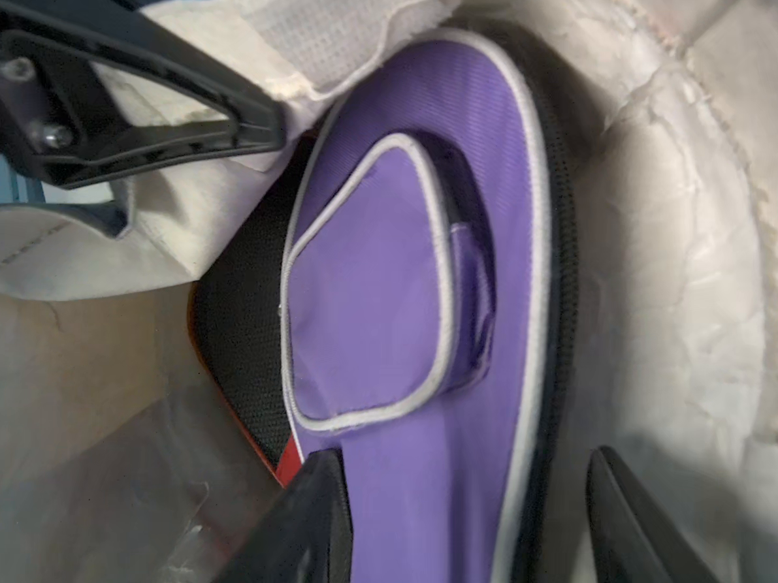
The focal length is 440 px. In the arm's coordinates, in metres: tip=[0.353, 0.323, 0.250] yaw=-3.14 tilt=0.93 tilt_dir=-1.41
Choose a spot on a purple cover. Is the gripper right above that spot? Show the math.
Purple cover: at (413, 298)
Where the gripper would land: (460, 486)
Offset right in the picture ≈ -0.014 m
Offset up in the picture ≈ 0.047 m
Picture right, in the arm's axes = (cos(yaw), sin(yaw)) = (cos(-3.14), sin(-3.14)) = (-1.000, -0.002)
Picture up, in the arm's axes = (-sin(yaw), cos(yaw)) = (0.002, -1.000)
Move = offset right * picture right + offset up * picture up = -0.014 * (-1.000, -0.002) + 0.047 * (0.002, -1.000) = (0.014, -0.047) m
Goal = tip + move = (0.353, 0.323) + (0.014, -0.047) = (0.367, 0.276) m
Distance to move = sqrt(0.014^2 + (-0.047)^2) = 0.049 m
Lined up (within 0.02 m)? 0.049 >= 0.02, so no
